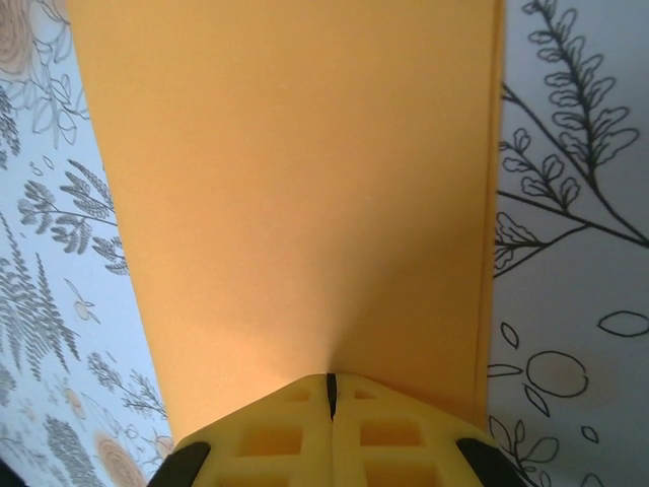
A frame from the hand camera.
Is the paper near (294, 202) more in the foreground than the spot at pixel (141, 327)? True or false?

true

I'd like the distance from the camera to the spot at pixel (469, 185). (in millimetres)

~63 millimetres

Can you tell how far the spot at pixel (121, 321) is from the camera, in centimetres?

~13.9 centimetres

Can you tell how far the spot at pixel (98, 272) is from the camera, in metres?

~0.136 metres

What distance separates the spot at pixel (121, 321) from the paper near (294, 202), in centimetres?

~9.5 centimetres

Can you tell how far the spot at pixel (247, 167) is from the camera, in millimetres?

~85 millimetres

